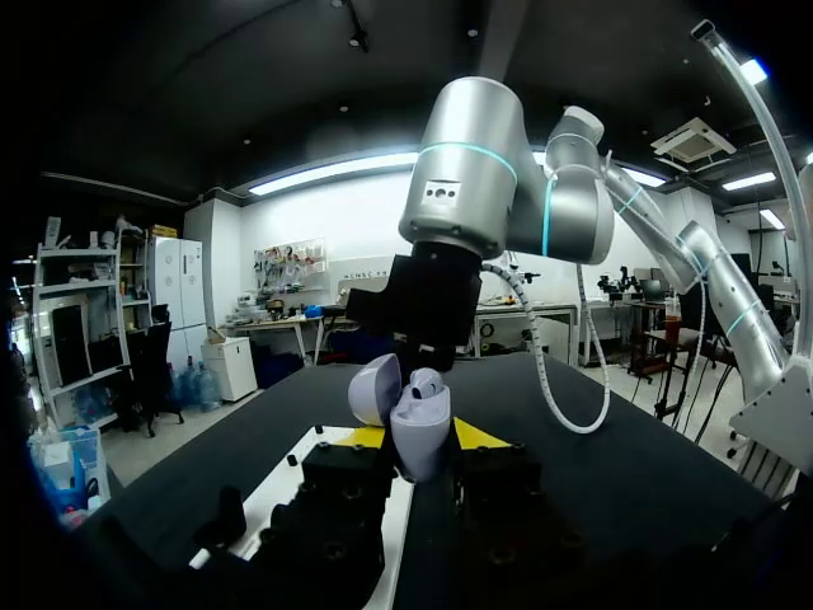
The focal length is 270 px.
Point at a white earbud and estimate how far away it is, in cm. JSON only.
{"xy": [424, 380], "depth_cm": 11.5}
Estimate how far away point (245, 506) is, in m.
0.166
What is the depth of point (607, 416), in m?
0.309
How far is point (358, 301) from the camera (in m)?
0.226
